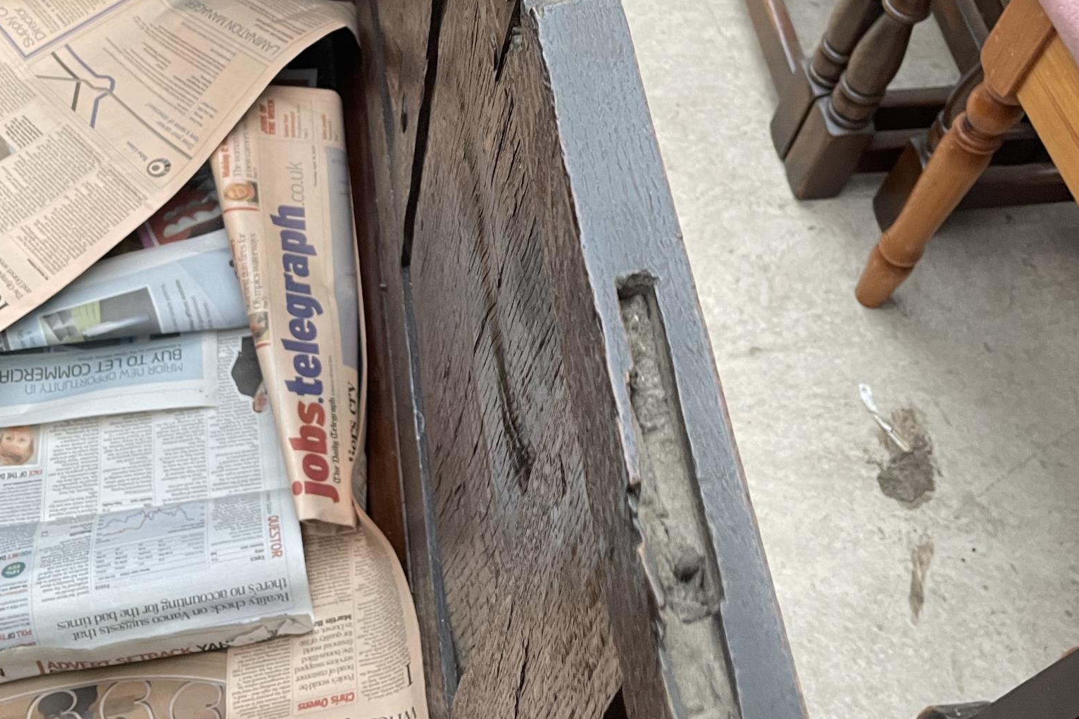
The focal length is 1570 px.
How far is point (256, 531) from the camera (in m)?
1.03
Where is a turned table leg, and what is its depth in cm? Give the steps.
Location: (961, 142)
Opposite edges: (870, 304), (1039, 5)
Span in pixels = sqrt((1039 - 870)^2 + (304 - 5)^2) = 343 px
Actual span: about 27.9 cm
Depth = focal length * actual span / span in pixels = 1570 * 27.9 / 343 = 127.7 cm
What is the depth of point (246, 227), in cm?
113.9
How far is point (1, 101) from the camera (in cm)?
116.3
